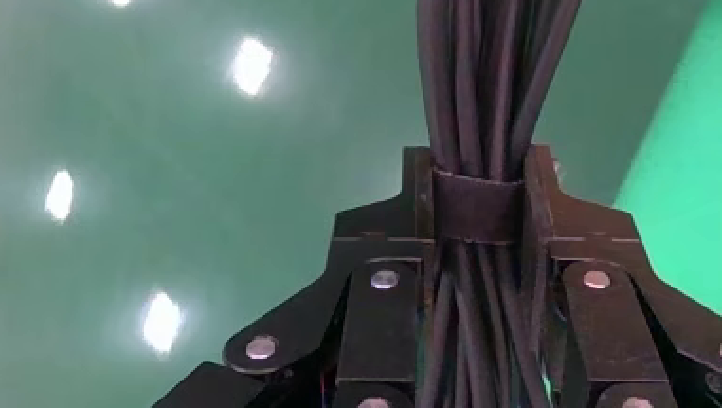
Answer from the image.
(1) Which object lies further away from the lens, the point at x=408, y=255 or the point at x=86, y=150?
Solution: the point at x=86, y=150
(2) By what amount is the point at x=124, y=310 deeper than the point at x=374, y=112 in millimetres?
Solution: 237 millimeters
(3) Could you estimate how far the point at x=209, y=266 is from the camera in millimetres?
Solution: 679 millimeters
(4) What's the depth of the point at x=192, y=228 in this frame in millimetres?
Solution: 696 millimeters
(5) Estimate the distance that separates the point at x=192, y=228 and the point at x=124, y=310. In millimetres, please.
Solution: 137 millimeters
